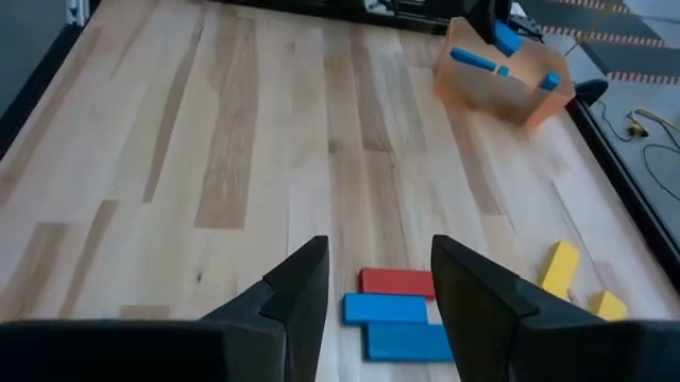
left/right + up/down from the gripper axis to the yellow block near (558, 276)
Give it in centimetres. Right: 21.2 cm, down: 15.4 cm.
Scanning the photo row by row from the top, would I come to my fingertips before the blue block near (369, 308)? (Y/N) Y.
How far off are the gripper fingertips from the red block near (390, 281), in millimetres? About 224 mm.
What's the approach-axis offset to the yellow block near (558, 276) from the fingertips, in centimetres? About 21.1 cm.
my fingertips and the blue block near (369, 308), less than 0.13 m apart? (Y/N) N.
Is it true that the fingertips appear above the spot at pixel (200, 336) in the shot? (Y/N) Y.
